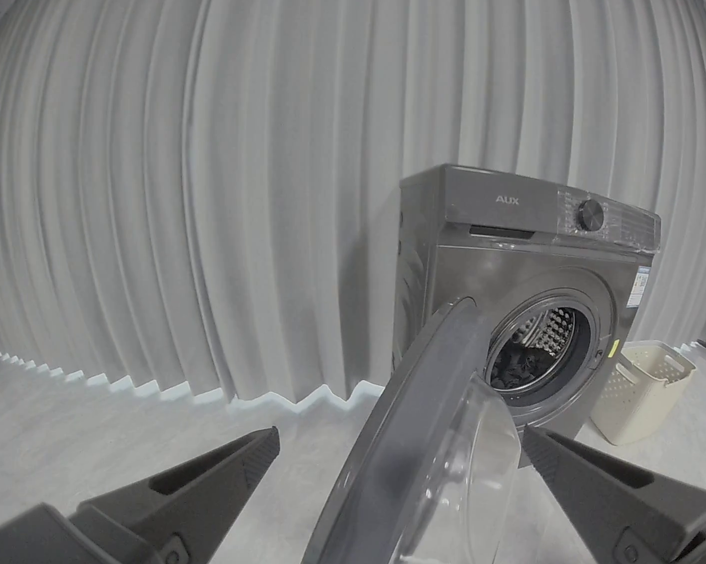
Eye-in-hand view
Measured from the camera, pixel (287, 75) is 0.633 m away.
The range from the camera to pixel (496, 370) is 0.639 m.
Pixel (214, 144) is at a depth of 0.698 m.
Depth comparison of pixel (351, 515) and pixel (252, 87): the farther is pixel (252, 87).
Straight-line distance, pixel (365, 371) to pixel (287, 75): 1.050 m.
